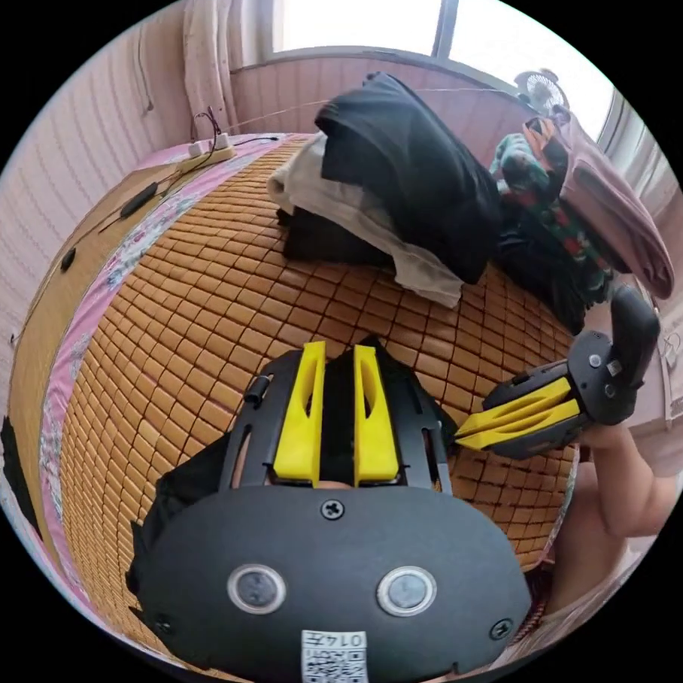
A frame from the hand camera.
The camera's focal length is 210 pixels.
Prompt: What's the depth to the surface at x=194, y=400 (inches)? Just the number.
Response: 9.0

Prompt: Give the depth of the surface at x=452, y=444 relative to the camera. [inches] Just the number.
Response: 8.4

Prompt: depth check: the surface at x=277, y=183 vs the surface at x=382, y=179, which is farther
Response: surface at x=277, y=183

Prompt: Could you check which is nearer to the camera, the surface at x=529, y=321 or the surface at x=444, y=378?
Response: surface at x=444, y=378

